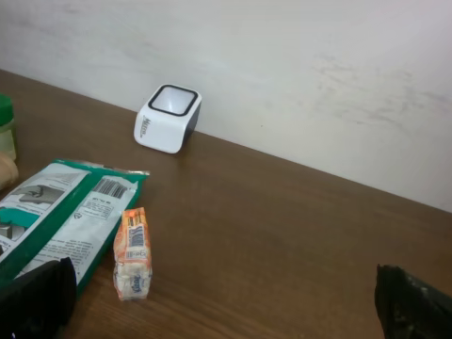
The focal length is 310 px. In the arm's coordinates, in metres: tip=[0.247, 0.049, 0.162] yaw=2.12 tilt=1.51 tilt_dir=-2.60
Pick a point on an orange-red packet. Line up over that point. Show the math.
Orange-red packet: at (132, 277)
Spot straight below the gripper: below the picture
Gap right in the picture ~ -0.048 m
Gap up in the picture ~ 0.119 m
Picture right, in the arm's axes = (cos(yaw), sin(yaw)) = (cos(2.12), sin(2.12)) = (-0.522, 0.853)
Picture up, in the arm's axes = (-sin(yaw), cos(yaw)) = (-0.853, -0.522)
Move = gap right * picture right + gap up * picture up = -0.048 * (-0.522, 0.853) + 0.119 * (-0.853, -0.522) = (-0.076, -0.103) m
Goal = tip + move = (0.247, 0.049) + (-0.076, -0.103) = (0.171, -0.054) m
Length of the move = sqrt((-0.076)**2 + (-0.103)**2) = 0.128 m
Lined up before moving (within 0.02 m)? 0.128 >= 0.02, so no
